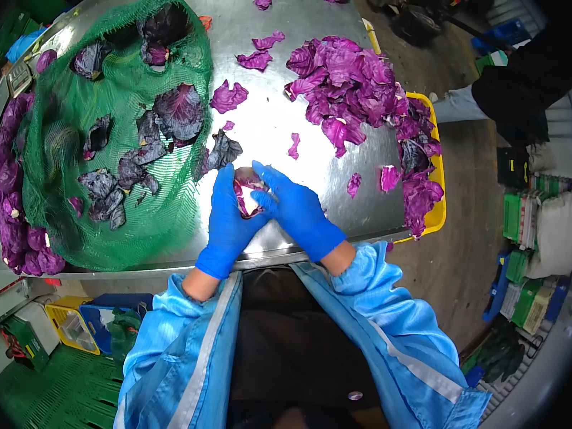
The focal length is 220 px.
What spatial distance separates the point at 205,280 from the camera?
319mm

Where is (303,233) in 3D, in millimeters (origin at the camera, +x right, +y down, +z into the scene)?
(26, 28, 324)

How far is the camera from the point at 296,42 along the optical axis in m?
0.432

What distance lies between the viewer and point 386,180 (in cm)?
49.5

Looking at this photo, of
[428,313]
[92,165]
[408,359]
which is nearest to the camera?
[408,359]

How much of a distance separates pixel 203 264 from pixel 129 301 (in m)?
1.520

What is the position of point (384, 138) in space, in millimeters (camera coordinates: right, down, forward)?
(254, -192, 496)

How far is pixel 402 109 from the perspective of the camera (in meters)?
0.469

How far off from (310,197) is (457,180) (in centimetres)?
191.2

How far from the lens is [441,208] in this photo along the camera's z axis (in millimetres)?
796

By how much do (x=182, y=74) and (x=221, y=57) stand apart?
0.337 ft

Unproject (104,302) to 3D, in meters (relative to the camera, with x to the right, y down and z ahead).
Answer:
(-1.327, 0.659, 1.109)

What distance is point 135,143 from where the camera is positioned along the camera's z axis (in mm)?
409

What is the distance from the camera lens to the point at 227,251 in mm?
332

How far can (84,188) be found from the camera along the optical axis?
39.9 centimetres

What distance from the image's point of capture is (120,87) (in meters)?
0.378

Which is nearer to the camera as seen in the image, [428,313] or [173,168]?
[428,313]

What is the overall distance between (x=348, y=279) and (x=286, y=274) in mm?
130

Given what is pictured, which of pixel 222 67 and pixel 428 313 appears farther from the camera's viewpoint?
pixel 222 67

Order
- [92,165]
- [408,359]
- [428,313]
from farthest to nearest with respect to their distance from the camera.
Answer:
[92,165] > [428,313] > [408,359]

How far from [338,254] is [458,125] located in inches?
80.38

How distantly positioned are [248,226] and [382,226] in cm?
35.4

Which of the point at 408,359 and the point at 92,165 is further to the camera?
the point at 92,165
